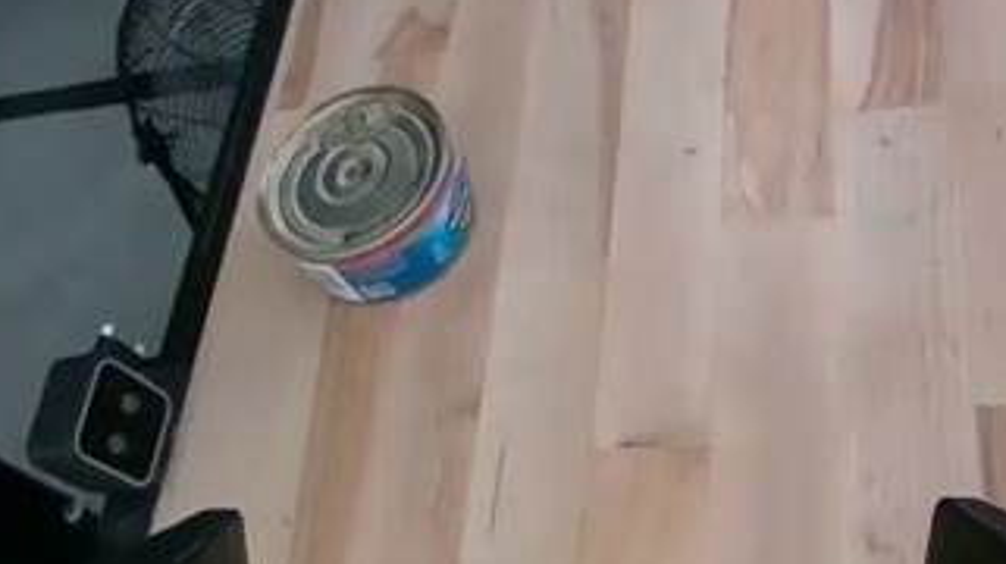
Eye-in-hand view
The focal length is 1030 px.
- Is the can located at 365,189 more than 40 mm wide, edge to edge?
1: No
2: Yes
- 2
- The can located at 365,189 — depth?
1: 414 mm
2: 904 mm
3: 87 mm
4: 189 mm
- 1
